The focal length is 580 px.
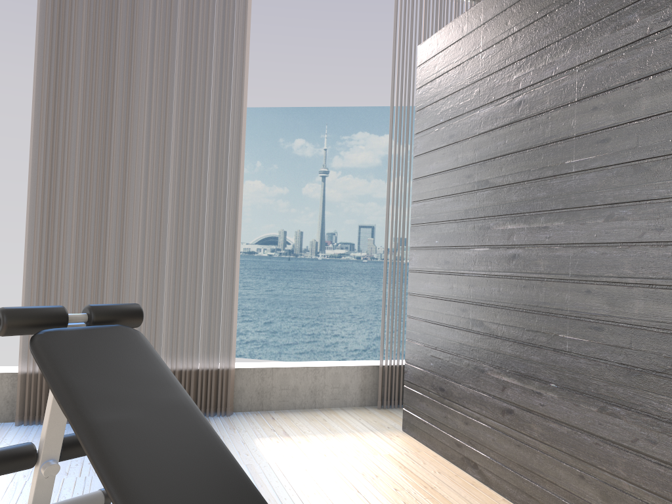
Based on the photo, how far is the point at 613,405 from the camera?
6.02 feet

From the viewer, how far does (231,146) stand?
3365 millimetres

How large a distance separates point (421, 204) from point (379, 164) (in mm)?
30007

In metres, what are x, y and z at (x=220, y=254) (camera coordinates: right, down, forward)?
(-0.67, 0.02, 3.34)

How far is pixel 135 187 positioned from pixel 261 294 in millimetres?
30898

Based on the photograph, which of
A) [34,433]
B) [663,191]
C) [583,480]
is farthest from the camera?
[34,433]

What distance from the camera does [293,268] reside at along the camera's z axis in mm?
33489

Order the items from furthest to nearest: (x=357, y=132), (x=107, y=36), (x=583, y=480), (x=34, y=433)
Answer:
1. (x=357, y=132)
2. (x=107, y=36)
3. (x=34, y=433)
4. (x=583, y=480)

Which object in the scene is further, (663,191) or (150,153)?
(150,153)

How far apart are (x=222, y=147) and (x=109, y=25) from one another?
34.1 inches

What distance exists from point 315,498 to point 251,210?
32.4 m

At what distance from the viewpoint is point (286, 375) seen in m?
3.55

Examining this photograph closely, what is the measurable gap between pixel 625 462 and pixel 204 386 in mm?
2242

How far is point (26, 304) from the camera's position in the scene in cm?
303

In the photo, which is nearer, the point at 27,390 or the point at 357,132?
the point at 27,390

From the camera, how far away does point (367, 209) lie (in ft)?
108

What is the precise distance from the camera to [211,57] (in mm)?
3360

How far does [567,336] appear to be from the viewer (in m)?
2.04

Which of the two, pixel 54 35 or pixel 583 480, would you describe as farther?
pixel 54 35

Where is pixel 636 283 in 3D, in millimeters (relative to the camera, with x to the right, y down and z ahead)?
(917, 97, 1774)

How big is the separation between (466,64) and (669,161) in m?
1.29

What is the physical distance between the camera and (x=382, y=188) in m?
32.6

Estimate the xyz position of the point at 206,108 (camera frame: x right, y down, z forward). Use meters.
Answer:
(-0.74, -0.82, 3.32)
